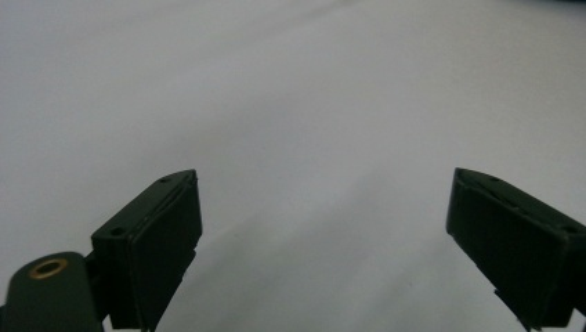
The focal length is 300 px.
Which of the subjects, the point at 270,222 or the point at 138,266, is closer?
the point at 138,266

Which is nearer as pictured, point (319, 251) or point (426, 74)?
point (319, 251)

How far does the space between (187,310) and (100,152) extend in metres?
0.088

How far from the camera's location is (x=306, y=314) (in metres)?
0.111

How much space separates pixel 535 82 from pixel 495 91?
0.104 feet

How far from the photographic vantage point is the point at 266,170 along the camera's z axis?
0.472ft

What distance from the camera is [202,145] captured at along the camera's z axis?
15.0 cm

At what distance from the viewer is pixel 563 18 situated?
23.1 cm

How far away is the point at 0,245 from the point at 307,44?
186 mm

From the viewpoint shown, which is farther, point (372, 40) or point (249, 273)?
point (372, 40)

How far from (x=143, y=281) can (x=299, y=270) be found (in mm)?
68

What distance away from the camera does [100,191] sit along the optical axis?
5.26 inches

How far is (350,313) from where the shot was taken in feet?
0.367

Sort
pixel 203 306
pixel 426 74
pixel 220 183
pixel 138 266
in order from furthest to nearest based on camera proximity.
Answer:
pixel 426 74 > pixel 220 183 > pixel 203 306 > pixel 138 266

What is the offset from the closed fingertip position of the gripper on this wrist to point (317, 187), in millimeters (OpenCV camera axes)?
(2, 2, 27)

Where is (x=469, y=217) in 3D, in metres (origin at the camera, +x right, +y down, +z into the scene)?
(0.049, 0.014, 0.083)

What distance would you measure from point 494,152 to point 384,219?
75 mm

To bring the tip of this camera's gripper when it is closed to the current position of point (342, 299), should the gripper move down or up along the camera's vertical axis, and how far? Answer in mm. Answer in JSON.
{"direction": "down", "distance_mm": 43}

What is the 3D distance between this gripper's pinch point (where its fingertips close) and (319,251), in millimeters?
30

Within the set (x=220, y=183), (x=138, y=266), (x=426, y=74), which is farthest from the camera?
(x=426, y=74)

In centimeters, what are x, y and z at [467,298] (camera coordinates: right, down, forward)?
(6.8, 5.2, 11.7)

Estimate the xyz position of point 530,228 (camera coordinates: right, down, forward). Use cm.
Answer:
(5.1, 1.4, 6.4)

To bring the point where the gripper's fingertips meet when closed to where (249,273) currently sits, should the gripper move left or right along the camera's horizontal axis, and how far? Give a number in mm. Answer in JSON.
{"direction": "left", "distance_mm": 27}

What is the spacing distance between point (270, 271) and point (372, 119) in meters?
0.097

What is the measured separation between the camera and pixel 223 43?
194 millimetres

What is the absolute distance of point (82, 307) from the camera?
4.9 cm

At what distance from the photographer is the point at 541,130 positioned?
167mm
